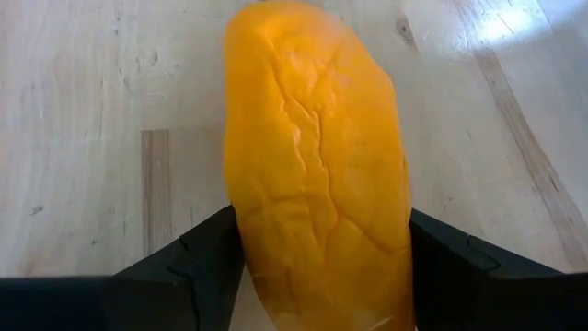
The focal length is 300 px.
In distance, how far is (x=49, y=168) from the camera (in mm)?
107

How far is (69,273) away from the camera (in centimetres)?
9.7

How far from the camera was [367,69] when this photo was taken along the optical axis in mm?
81

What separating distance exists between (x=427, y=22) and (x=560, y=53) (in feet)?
0.25

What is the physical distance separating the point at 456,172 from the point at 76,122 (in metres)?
0.15

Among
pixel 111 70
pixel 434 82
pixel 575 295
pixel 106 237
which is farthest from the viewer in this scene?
pixel 434 82

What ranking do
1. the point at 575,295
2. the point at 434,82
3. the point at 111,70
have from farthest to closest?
the point at 434,82, the point at 111,70, the point at 575,295

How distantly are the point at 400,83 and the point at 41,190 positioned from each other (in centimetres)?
15.1

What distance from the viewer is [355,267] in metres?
0.07

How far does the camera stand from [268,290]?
0.07 meters

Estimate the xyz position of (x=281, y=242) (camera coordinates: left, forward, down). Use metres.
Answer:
(0.003, 0.069, 0.018)

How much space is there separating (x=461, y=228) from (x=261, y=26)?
0.11 meters

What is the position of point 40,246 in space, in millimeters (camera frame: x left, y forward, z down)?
(84, 98, 27)

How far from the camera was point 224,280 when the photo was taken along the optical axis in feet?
0.26

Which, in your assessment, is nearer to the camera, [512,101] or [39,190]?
[39,190]

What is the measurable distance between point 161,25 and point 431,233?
0.14 meters

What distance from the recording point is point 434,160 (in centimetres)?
13.0

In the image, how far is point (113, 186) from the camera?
10.8cm

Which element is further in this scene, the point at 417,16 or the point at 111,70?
the point at 417,16

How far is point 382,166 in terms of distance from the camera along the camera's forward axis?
73mm

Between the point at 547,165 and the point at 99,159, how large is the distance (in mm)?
190

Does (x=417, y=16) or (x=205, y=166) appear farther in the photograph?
(x=417, y=16)

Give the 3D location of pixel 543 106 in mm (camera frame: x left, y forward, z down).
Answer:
(-124, 148, -29)
